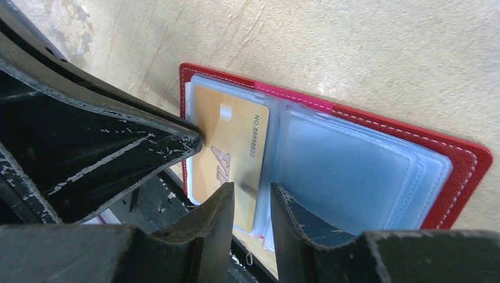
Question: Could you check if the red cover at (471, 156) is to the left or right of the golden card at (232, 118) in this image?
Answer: Right

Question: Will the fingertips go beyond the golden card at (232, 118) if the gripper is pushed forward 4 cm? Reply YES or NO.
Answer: YES

